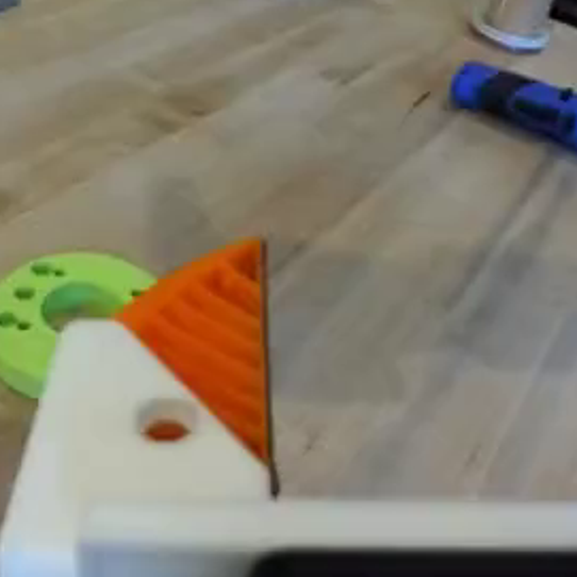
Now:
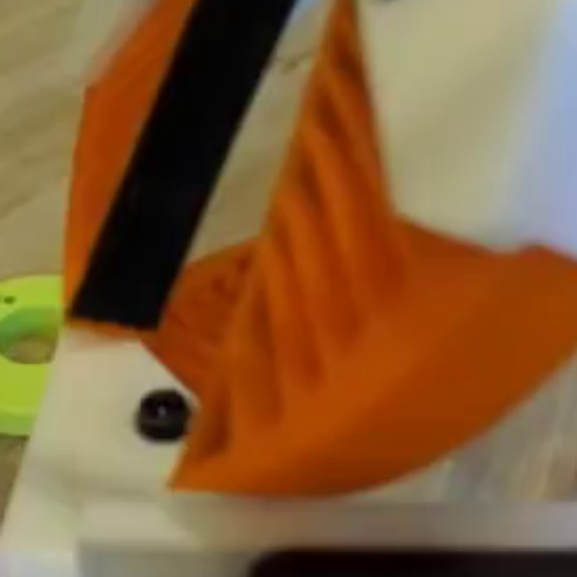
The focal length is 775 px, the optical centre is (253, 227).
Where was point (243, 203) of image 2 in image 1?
[292, 205]
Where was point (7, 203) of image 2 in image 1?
[62, 180]
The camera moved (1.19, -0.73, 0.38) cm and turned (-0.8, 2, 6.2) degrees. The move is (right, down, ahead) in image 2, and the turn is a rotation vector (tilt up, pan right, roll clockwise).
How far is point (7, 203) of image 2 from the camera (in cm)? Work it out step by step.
In image 1: (62, 180)
Lens distortion: small
Without the rotation = (62, 180) rotated by (0.8, -2, -6.2) degrees = (28, 191)
Parallax in x = 28 - 7 = 21 px
Pixels from centre = 28 - 253 = -225 px
Depth = (focal length · move right - pixels from centre · move ahead) / parallax = (775 · 1.19 - (-225) · 0.38) / 21 = (922.25 - (-85.5)) / 21 = 1007.75 / 21 = 48.0 cm
